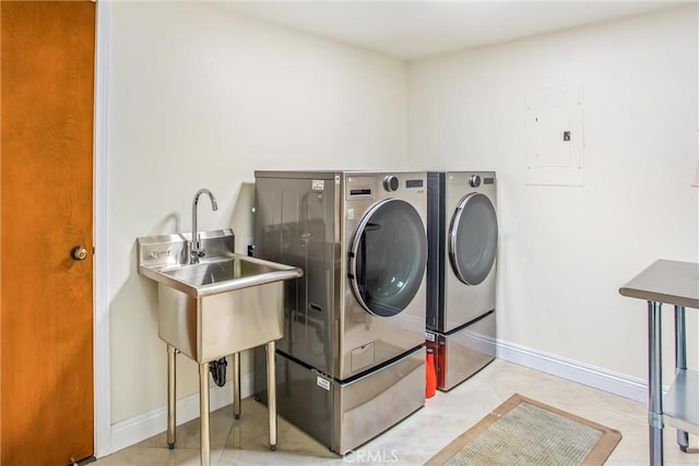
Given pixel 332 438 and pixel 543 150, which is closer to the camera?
pixel 332 438

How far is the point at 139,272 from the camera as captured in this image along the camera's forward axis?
2.19m

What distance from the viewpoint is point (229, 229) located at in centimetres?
254

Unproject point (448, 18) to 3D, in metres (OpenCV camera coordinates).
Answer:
(0.58, -1.27, 2.61)

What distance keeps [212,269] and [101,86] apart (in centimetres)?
103

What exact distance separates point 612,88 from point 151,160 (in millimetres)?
2655

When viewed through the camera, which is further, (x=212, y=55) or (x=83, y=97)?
(x=212, y=55)

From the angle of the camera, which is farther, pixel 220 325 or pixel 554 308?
pixel 554 308

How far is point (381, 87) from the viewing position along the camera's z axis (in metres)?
3.47

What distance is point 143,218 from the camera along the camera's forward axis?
86.6 inches

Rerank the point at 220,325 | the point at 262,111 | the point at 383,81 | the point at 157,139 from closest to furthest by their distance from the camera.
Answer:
the point at 220,325, the point at 157,139, the point at 262,111, the point at 383,81

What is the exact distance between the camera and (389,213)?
2230 mm

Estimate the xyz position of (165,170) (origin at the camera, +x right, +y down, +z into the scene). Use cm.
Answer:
(-94, -32, 227)

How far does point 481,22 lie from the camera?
2.68 metres

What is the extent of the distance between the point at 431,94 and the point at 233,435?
2.79m

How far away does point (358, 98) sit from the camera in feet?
10.8

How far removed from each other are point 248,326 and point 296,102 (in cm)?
155

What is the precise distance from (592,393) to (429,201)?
5.17 ft

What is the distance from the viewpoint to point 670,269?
208cm

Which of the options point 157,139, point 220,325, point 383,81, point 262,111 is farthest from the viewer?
point 383,81

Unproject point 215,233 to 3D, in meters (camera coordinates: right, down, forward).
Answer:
(-0.75, 0.00, 2.46)

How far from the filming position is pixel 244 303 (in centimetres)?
191

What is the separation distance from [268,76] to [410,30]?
3.17ft
